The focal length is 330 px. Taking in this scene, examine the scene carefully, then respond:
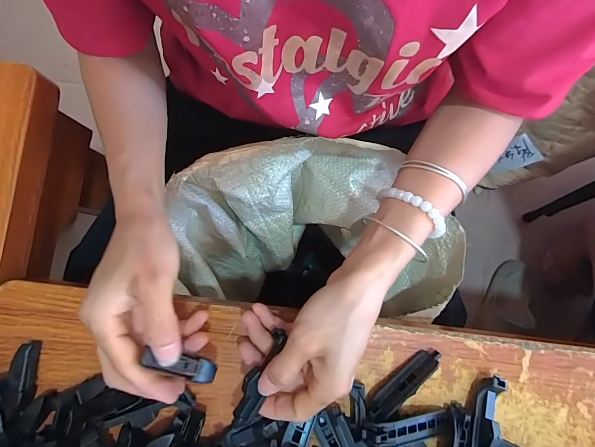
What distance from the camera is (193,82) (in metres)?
0.36

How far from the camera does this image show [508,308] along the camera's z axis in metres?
0.79

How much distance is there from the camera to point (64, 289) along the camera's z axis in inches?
11.42

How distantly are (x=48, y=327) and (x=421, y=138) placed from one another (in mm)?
360

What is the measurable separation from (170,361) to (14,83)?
1.004 ft

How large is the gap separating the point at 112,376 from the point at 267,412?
4.29 inches

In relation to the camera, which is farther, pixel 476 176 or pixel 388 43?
pixel 476 176

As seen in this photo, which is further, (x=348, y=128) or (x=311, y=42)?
(x=348, y=128)

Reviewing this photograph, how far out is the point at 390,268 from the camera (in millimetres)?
227

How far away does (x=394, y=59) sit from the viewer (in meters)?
0.21

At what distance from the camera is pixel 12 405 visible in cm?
26.0

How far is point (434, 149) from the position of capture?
264 millimetres

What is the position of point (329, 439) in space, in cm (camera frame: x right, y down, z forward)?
(2.6, 17.2, 26.0)

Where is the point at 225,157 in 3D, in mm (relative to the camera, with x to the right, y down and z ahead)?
(-66, -60, 301)

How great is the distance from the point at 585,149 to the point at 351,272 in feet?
2.43

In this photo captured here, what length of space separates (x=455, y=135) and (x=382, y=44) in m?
0.10

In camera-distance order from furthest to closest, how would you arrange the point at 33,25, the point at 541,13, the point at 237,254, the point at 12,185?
the point at 33,25
the point at 237,254
the point at 12,185
the point at 541,13

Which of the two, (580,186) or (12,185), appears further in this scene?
(580,186)

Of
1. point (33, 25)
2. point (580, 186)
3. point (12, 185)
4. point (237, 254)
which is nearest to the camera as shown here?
point (12, 185)

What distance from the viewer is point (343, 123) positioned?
0.30 m

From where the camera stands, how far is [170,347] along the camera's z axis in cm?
21.4

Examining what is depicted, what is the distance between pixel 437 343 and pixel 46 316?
1.099 feet

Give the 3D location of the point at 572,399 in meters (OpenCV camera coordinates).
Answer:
(0.224, 0.143, 0.266)
